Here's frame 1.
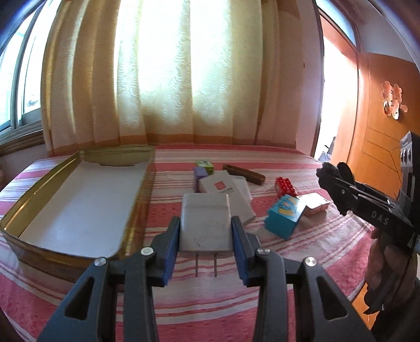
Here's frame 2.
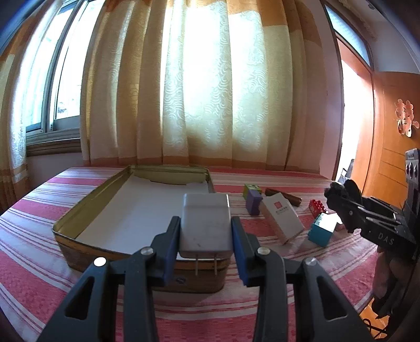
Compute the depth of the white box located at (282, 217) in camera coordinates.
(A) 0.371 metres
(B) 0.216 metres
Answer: (B) 0.216 metres
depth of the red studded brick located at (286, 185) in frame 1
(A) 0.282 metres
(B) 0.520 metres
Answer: (A) 0.282 metres
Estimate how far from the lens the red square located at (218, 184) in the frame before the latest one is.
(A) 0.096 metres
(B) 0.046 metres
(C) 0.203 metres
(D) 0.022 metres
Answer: (C) 0.203 metres
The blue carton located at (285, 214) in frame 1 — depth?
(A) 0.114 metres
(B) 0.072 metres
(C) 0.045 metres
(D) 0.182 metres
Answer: (D) 0.182 metres
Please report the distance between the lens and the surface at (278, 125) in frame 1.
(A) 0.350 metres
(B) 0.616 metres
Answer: (B) 0.616 metres
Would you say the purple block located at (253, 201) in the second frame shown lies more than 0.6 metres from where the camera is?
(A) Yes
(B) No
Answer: (B) No
